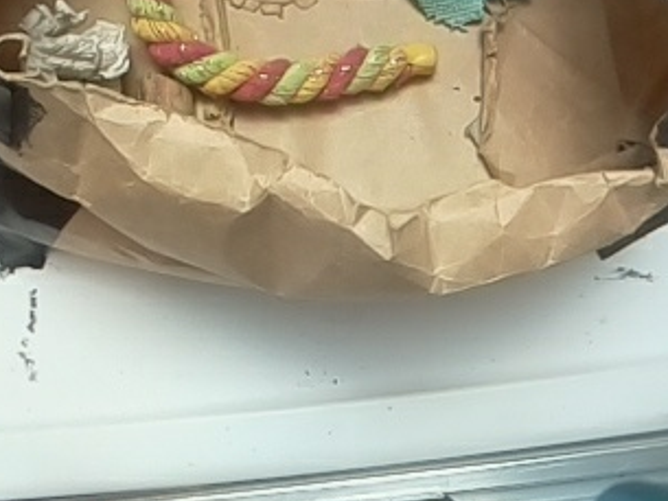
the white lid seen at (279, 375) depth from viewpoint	0.19 metres
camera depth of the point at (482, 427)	0.19 metres
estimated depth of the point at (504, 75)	0.19 metres
